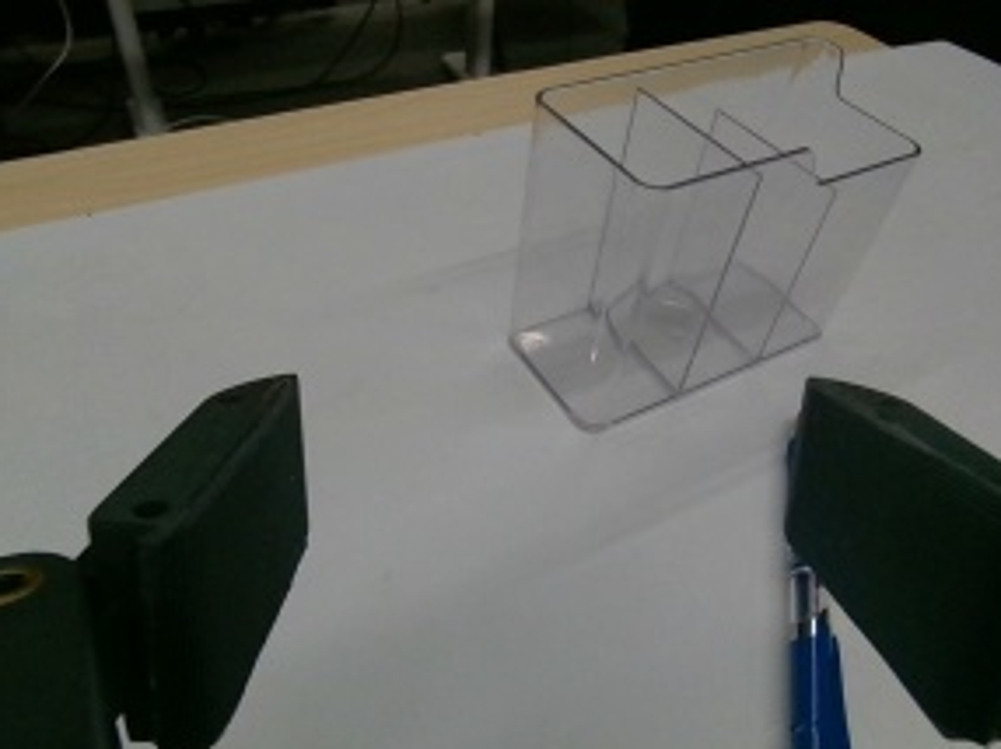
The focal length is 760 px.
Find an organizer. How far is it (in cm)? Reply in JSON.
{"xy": [715, 176], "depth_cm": 20.9}
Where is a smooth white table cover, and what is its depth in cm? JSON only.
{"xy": [519, 687], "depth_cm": 21.1}
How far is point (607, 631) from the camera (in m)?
0.224
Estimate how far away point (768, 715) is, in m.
0.211
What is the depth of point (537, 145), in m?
0.238
